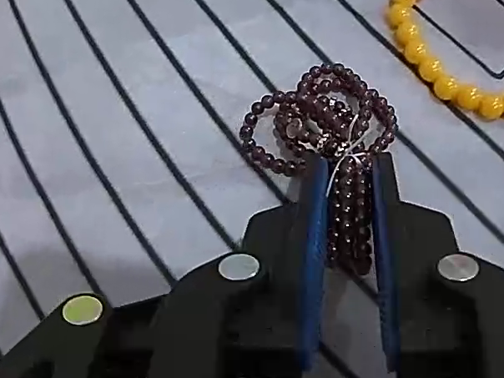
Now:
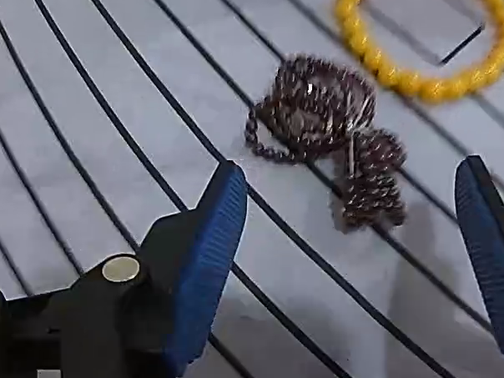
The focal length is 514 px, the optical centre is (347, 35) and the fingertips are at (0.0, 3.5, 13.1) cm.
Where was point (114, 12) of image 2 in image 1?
[143, 1]
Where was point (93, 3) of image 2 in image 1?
out of view
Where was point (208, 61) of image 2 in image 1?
[245, 60]
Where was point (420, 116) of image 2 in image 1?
[476, 133]
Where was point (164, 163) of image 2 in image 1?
[194, 170]
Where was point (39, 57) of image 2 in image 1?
[58, 47]
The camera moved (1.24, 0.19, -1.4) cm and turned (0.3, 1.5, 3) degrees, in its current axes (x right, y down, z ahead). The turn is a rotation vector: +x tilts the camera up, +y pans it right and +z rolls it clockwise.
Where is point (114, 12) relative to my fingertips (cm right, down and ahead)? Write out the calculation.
In image 1: (143, 1)
Lens distortion: too large to triangulate
Estimated depth ≈ 17.4 cm
Right of the camera ≈ -8.5 cm
Down from the camera ≈ -0.8 cm
From the fingertips = (right, down, depth) − fingertips = (-8.5, -0.8, 17.4) − (0.0, 3.5, 13.1) = (-8.5, -4.3, 4.3) cm
Would closing now pinch that exact spot? no
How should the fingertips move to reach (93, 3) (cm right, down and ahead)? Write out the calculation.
In image 1: out of view, so can't triangulate
Estimated depth ≈ 17.5 cm
Right of the camera ≈ -9.5 cm
Down from the camera ≈ -1.2 cm
From the fingertips = (right, down, depth) − fingertips = (-9.5, -1.2, 17.5) − (0.0, 3.5, 13.1) = (-9.5, -4.7, 4.4) cm
Would closing now pinch that exact spot? no
